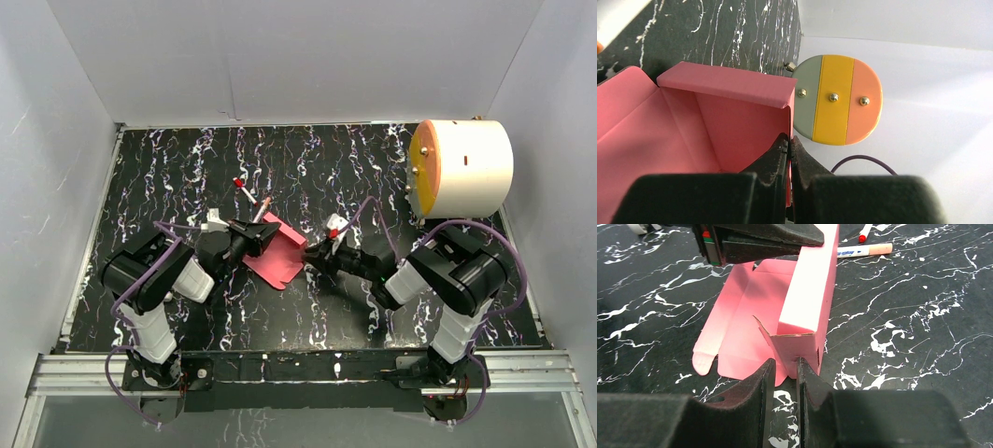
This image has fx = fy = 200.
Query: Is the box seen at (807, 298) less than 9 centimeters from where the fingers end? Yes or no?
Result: Yes
